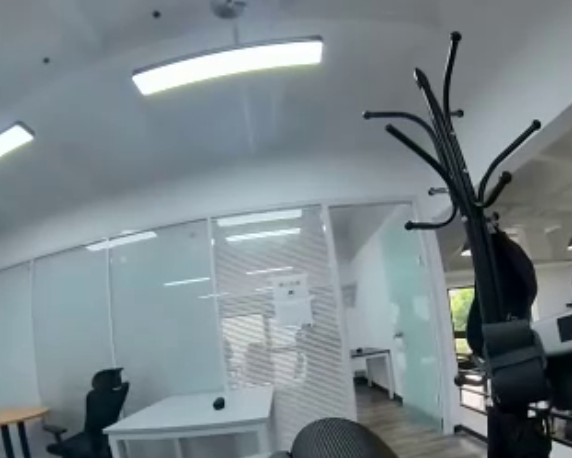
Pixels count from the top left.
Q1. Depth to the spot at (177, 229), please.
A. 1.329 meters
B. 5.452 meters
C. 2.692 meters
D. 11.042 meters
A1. C. 2.692 meters

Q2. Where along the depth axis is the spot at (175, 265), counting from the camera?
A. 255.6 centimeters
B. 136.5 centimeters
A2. A. 255.6 centimeters

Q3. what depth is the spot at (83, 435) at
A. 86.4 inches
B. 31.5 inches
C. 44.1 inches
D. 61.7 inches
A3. D. 61.7 inches

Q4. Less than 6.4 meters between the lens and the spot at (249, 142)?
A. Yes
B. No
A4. A. Yes

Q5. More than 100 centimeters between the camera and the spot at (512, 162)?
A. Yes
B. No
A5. A. Yes

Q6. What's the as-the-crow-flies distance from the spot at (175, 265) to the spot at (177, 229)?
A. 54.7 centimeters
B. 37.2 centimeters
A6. B. 37.2 centimeters

